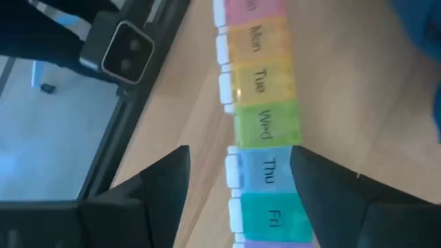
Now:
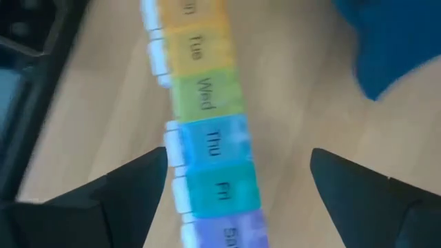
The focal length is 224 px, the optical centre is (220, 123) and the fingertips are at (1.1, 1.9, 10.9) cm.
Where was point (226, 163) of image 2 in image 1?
[279, 192]
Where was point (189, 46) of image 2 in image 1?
[254, 80]
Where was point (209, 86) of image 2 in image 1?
[269, 117]
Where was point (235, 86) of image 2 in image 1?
[294, 119]
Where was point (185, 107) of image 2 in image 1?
[244, 135]
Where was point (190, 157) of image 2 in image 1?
[246, 181]
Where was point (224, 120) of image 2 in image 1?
[281, 151]
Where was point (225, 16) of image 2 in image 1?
[289, 52]
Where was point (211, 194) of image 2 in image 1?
[264, 219]
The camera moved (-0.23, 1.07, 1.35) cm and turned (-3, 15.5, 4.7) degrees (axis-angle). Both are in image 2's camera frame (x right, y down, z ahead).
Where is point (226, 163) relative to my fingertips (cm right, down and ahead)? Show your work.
Match in image 1: (279, 192)
Lens distortion: small
Corrected for the turn = (279, 192) rotated by (3, -15.5, -4.7) degrees = (221, 175)
Disparity in y = 175 - 163 = 12 px
Pixels from centre = 175 - 123 = 52 px
Depth = (focal length * move down - pixels from centre * move ahead) / disparity = (224 * 1.07 - 52 * 1.35) / 12 = (239.68 - 70.2) / 12 = 169.48 / 12 = 14.1 cm
Right of the camera = (x - centre x) * depth / focal length = (226 - 220) * 14.1 / 224 = 0.4 cm
Down from the camera = (y - centre y) * depth / focal length = (163 - 123) * 14.1 / 224 = 2.5 cm
Offset = (right, down, depth) - fingertips = (0.4, 2.5, 14.1) - (1.1, 1.9, 10.9) = (-0.7, 0.6, 3.2) cm
Between the fingers? no
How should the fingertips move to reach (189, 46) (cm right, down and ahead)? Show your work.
Match in image 1: (254, 80)
Lens distortion: small
Corrected for the turn = (254, 80) rotated by (3, -15.5, -4.7) degrees = (189, 68)
Disparity in y = 68 - 46 = 22 px
Pixels from centre = 68 - 123 = -55 px
Depth = (focal length * move down - pixels from centre * move ahead) / disparity = (224 * 1.07 - (-55) * 1.35) / 22 = (239.68 - (-74.25)) / 22 = 313.93 / 22 = 14.3 cm
Right of the camera = (x - centre x) * depth / focal length = (189 - 220) * 14.3 / 224 = -2.0 cm
Down from the camera = (y - centre y) * depth / focal length = (46 - 123) * 14.3 / 224 = -4.9 cm
Offset = (right, down, depth) - fingertips = (-2.0, -4.9, 14.3) - (1.1, 1.9, 10.9) = (-3.1, -6.8, 3.4) cm
Between the fingers? no
